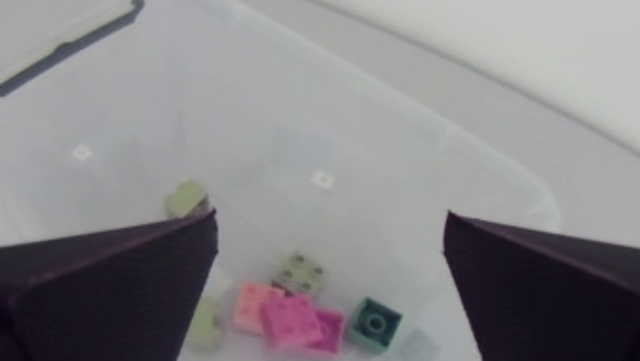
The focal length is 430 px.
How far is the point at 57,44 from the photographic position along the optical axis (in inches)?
8.66

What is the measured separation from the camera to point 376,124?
0.23m

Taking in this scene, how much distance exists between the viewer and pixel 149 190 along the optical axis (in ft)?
1.18

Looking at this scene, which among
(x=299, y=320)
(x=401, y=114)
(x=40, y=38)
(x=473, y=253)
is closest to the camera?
(x=473, y=253)

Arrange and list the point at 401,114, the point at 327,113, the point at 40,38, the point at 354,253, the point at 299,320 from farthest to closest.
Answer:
the point at 40,38 → the point at 354,253 → the point at 299,320 → the point at 327,113 → the point at 401,114

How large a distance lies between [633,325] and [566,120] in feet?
1.80

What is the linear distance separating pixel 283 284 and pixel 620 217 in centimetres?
38.8

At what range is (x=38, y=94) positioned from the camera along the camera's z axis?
0.40 m

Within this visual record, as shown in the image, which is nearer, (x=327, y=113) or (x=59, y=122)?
(x=327, y=113)

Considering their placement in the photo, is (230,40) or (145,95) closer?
(230,40)

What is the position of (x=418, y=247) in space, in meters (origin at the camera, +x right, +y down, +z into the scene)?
(0.085, 0.060, 0.367)

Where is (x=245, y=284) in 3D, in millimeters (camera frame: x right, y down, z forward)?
(-52, 75, 300)

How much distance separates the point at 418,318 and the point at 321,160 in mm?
172

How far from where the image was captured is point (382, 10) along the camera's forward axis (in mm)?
544

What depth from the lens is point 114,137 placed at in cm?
38.5

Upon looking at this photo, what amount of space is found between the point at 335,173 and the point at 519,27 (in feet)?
0.99

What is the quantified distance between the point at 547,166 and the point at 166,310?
18.42 inches

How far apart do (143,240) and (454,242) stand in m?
0.07

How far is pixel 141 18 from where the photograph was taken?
25.3cm

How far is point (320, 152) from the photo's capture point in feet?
1.36

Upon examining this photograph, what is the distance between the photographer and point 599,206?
0.42 m

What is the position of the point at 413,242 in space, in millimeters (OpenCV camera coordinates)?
(80, 55, 369)

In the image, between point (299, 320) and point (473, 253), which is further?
point (299, 320)
